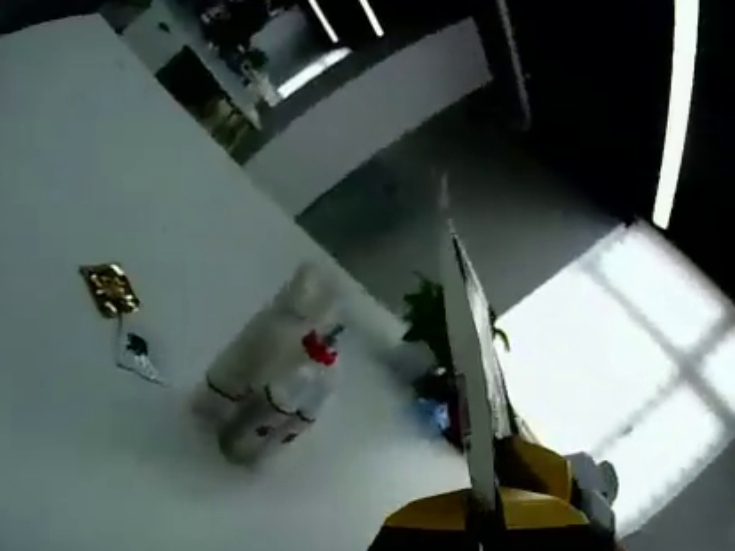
From the lens, the point at (448, 55) is about 255 centimetres away.
In this image, the depth of the point at (240, 443) is roughly 30 centimetres.
Looking through the camera, the point at (247, 105) is about 245 centimetres away.
In this image, the depth of the point at (183, 182) is roughly 65 centimetres.
From where the picture was taken, the point at (565, 274) is about 240 centimetres away.
The 3D distance between the point at (183, 182) and the point at (565, 274) comes to 248 centimetres.
The range from the camera to the point at (386, 95) is 266 centimetres.
